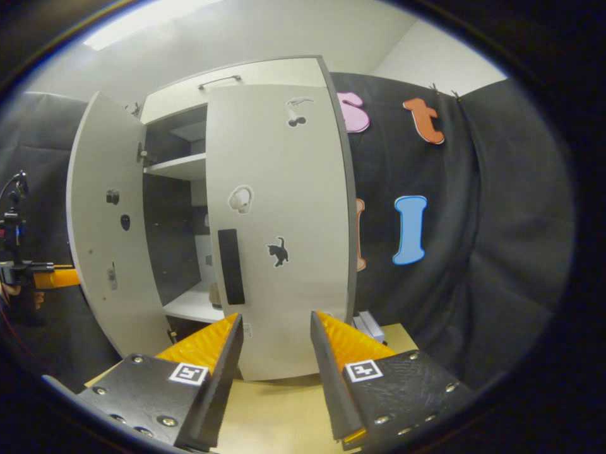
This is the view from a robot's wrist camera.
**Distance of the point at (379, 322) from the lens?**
836 mm

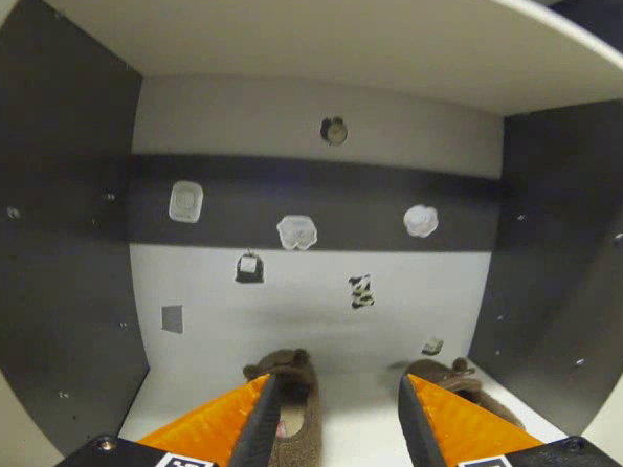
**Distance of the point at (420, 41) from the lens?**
218 mm

